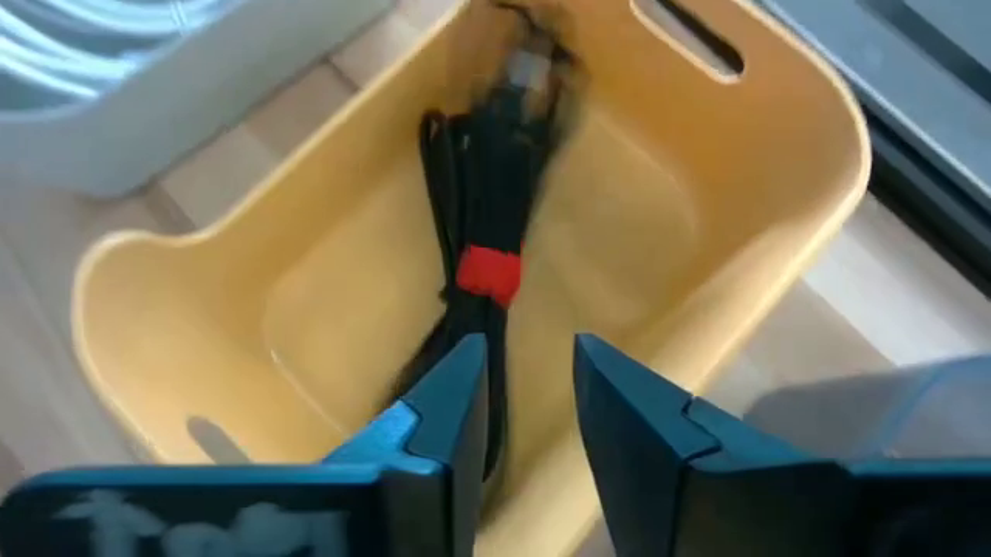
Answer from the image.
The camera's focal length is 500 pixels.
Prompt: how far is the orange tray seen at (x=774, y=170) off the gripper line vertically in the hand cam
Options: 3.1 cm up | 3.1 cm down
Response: 3.1 cm up

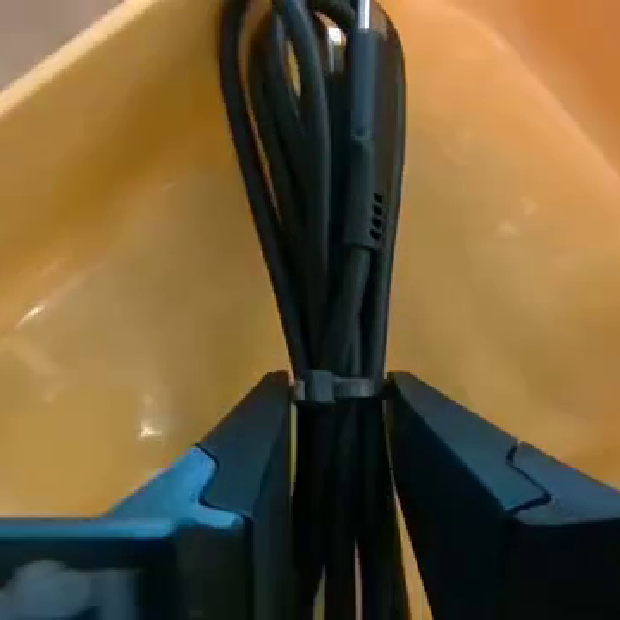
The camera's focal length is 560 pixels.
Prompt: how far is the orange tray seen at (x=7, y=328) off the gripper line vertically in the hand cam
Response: 0.5 cm up

